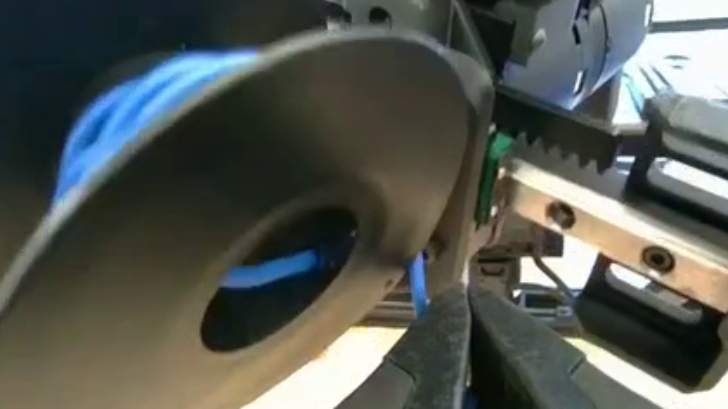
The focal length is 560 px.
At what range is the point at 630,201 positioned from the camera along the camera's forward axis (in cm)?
12.0

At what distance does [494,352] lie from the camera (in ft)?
0.252

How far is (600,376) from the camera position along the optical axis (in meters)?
0.066

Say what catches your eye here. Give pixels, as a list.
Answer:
- blue cord (418, 276)
- spool (189, 234)

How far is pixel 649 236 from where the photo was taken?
0.118 meters

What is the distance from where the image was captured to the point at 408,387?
6.5cm

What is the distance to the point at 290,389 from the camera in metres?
0.481

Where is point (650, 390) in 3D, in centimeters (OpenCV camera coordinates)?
(22.8, 14.8, 42.6)

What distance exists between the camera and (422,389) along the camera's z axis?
0.065 m

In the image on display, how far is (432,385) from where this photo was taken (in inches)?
2.58
